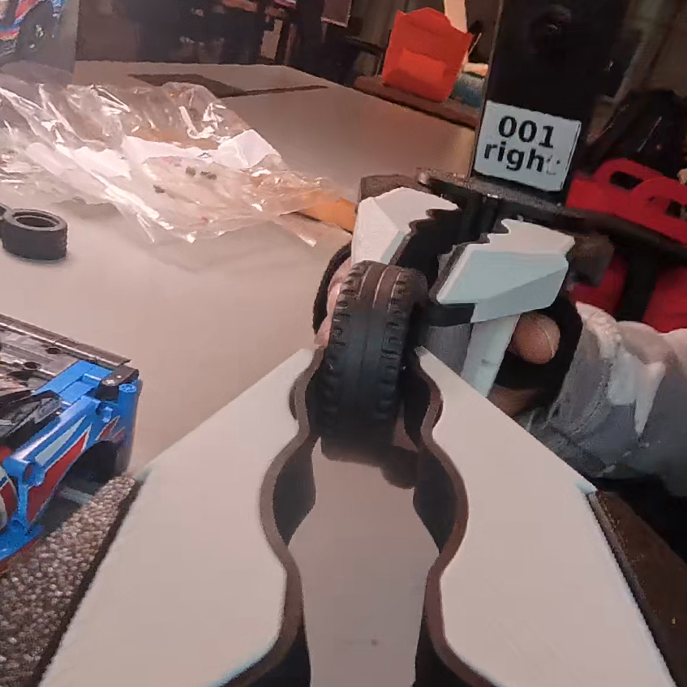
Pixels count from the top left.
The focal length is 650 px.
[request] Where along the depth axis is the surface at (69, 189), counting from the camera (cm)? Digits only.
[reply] 58.8
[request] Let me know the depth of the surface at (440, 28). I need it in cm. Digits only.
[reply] 278.7
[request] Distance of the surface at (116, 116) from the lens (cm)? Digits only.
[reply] 64.9
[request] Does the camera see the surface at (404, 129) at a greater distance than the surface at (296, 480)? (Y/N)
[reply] Y
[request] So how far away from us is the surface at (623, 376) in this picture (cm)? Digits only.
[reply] 33.0
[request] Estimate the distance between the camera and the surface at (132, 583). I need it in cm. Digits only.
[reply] 7.7
